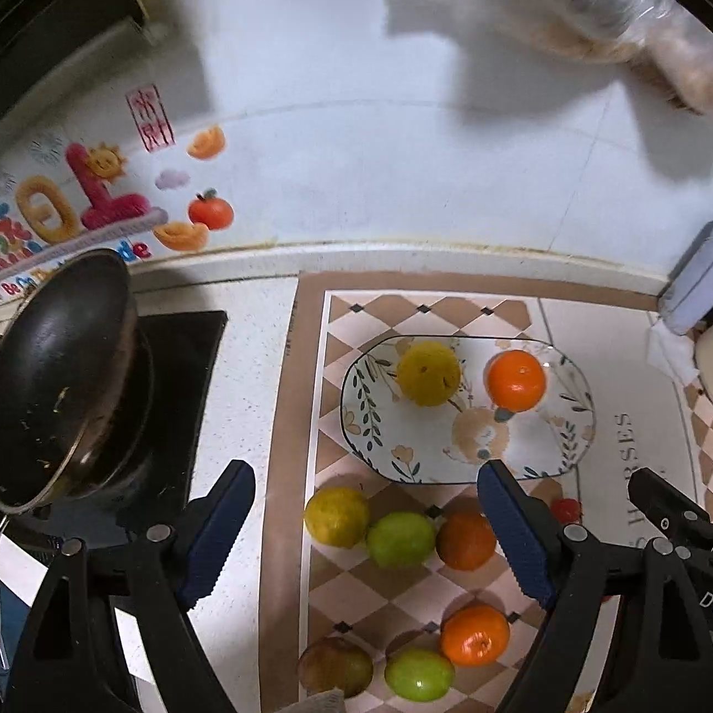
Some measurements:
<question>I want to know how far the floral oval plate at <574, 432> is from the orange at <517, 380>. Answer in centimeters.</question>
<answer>approximately 10.3cm</answer>
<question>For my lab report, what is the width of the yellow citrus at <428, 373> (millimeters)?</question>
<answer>approximately 62mm</answer>
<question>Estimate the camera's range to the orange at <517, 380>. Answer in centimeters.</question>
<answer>approximately 31.0cm</answer>
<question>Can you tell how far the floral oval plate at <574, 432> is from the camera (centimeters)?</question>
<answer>approximately 31.9cm</answer>
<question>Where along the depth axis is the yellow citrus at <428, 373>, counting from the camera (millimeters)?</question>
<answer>approximately 306mm</answer>
